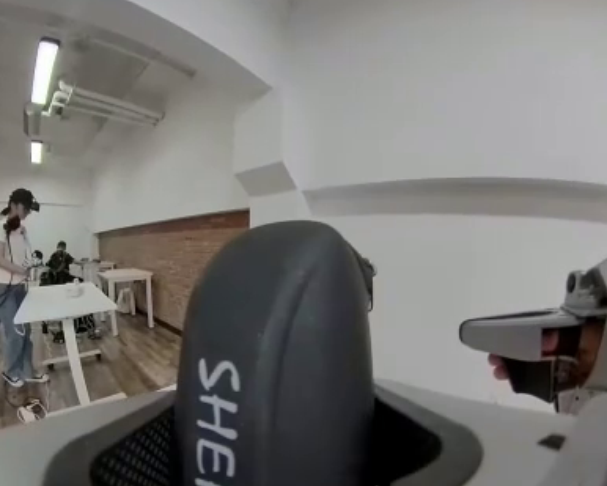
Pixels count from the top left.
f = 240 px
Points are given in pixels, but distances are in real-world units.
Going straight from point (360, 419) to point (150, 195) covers two hundred sixty-one centimetres.
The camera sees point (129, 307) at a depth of two hundred thirty-four centimetres.
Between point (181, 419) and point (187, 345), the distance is three centimetres.
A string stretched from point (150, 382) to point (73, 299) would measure seventy-nine centimetres.
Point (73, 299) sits ninety-seven centimetres from the camera.
